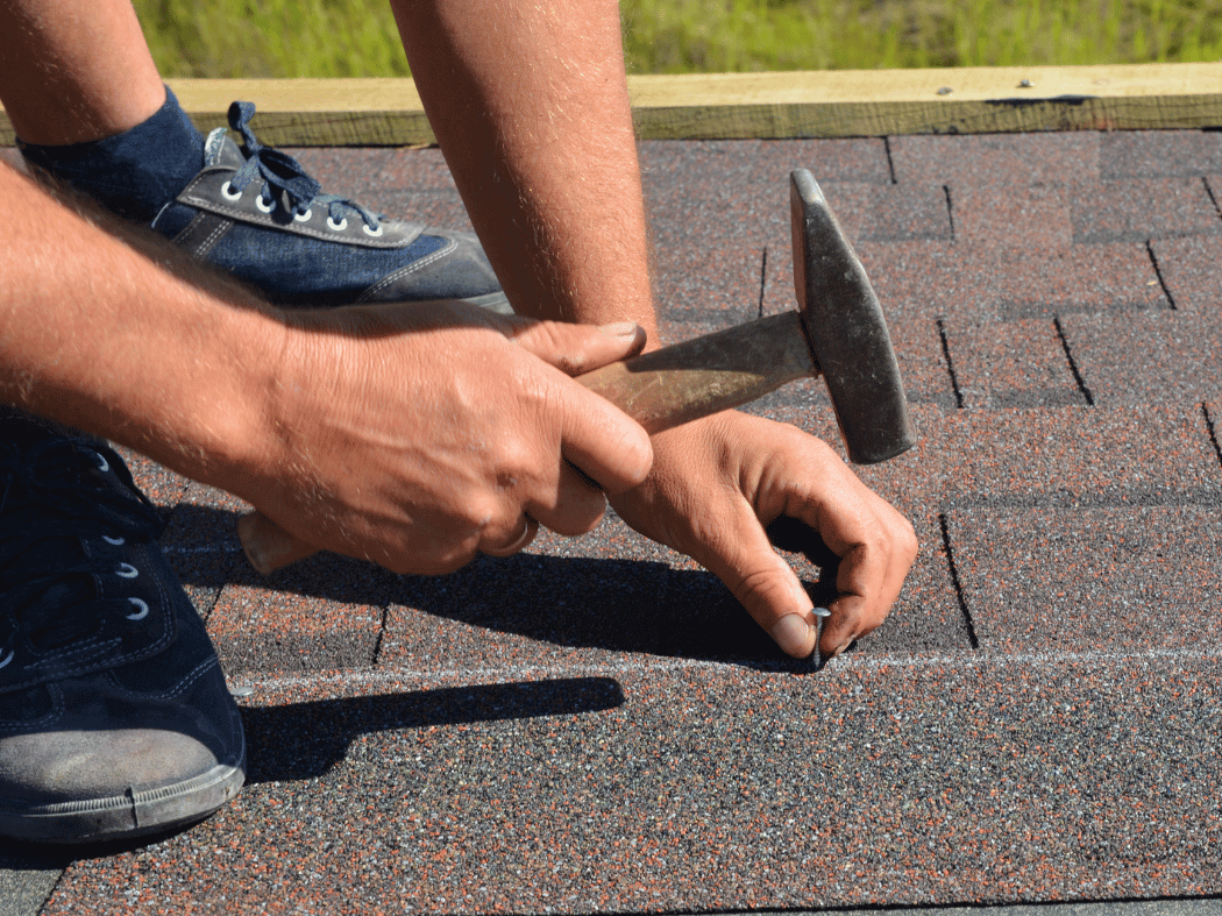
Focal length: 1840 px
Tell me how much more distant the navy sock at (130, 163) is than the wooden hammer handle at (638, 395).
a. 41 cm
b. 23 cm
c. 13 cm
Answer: b
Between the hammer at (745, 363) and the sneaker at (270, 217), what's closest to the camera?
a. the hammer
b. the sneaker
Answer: a
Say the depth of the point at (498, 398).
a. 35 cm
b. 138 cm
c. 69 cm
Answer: c
